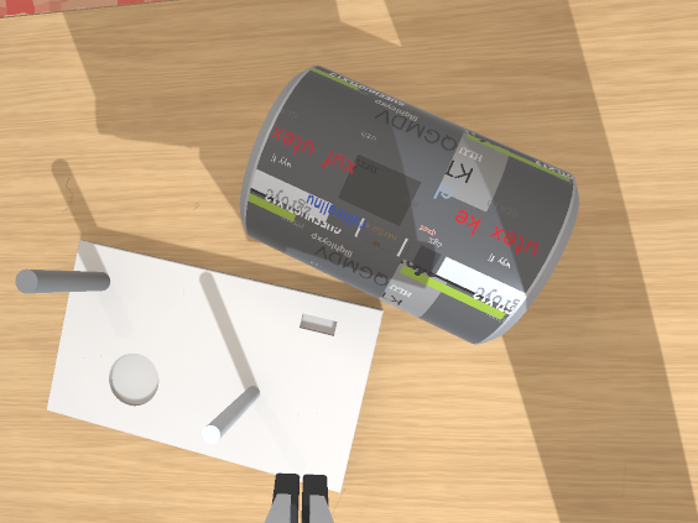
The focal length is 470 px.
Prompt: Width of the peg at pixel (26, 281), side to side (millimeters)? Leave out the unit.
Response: 10

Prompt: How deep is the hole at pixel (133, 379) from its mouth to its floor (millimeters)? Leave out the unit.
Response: 3

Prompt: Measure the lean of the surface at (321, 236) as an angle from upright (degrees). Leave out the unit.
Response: 47

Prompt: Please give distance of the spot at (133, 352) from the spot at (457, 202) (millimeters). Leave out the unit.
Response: 170

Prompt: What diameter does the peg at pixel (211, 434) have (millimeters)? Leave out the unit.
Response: 7

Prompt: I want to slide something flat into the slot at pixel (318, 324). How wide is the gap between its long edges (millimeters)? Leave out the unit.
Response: 7

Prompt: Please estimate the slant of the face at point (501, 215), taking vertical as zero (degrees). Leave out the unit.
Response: 81

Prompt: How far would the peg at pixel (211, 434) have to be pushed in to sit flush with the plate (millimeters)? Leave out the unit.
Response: 63

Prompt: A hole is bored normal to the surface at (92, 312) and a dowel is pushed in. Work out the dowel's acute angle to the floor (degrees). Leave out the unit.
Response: 90

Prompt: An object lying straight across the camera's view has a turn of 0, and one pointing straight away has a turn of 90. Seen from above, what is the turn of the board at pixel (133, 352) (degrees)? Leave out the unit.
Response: 13

